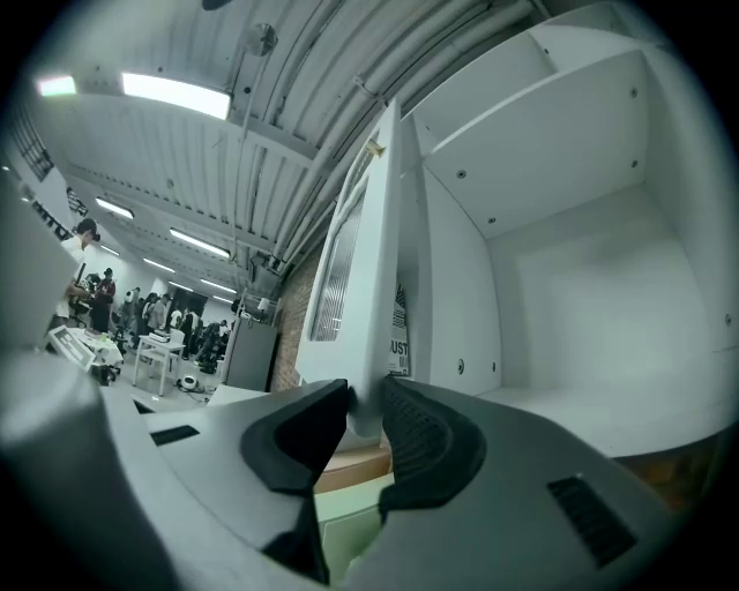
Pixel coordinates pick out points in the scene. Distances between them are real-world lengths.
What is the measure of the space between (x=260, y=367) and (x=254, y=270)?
7.500 feet

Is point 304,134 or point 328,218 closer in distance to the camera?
point 304,134

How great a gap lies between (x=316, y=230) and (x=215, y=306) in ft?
14.970

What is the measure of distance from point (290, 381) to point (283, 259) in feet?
5.931

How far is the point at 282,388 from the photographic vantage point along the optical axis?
4.834ft

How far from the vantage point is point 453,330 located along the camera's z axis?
0.157 metres

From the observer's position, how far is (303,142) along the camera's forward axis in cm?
121.6

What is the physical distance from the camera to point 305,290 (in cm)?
178.0

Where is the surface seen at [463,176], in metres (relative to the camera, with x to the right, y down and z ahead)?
(0.154, -0.183, 0.227)

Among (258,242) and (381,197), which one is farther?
(258,242)

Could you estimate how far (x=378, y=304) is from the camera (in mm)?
115

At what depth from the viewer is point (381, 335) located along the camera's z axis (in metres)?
0.111

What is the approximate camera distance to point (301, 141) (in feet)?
3.968

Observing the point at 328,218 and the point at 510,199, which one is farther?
the point at 328,218

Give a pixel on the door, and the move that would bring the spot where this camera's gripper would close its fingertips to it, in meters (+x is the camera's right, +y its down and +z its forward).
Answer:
(364, 266), offset (0.005, -0.072, 0.025)

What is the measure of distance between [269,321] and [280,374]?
1.189 metres

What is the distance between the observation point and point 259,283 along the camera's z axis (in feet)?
12.222

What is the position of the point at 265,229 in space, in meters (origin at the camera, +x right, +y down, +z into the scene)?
(-1.609, -0.991, 2.463)
